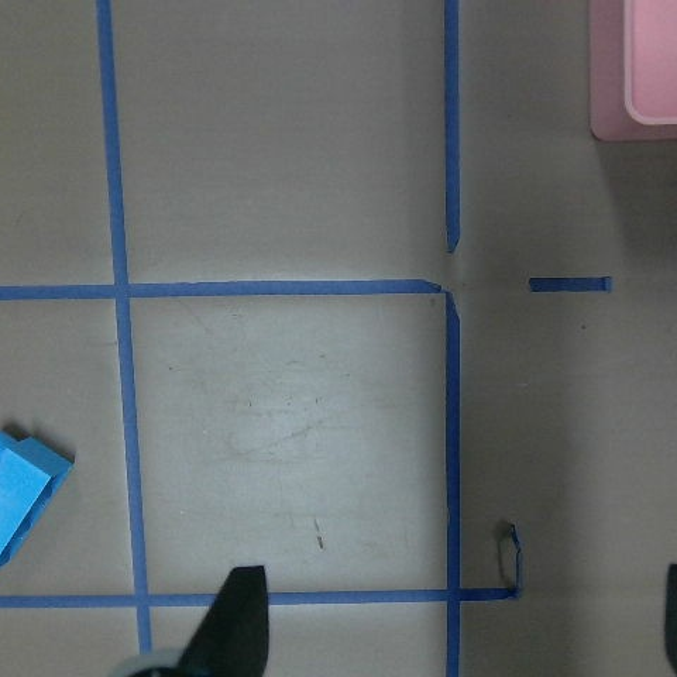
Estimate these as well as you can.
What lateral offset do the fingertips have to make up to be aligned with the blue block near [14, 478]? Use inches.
12 left

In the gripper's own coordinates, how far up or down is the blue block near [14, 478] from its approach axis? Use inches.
3 down

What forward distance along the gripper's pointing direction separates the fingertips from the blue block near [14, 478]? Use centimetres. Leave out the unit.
29

